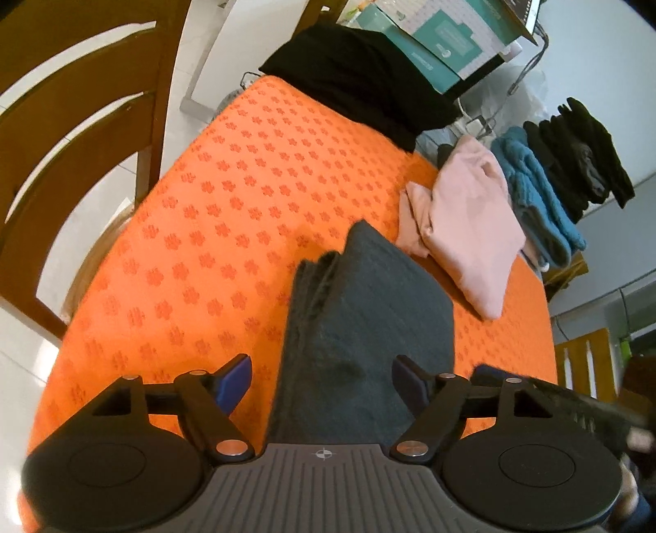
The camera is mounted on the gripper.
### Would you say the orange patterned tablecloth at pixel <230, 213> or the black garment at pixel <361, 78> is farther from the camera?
the black garment

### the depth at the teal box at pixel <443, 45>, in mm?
about 317mm

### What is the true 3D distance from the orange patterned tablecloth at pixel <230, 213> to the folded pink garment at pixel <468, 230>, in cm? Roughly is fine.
about 26cm

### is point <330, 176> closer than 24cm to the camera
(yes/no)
no

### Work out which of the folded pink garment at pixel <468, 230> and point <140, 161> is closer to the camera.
the folded pink garment at pixel <468, 230>

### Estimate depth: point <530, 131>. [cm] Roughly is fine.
about 55cm

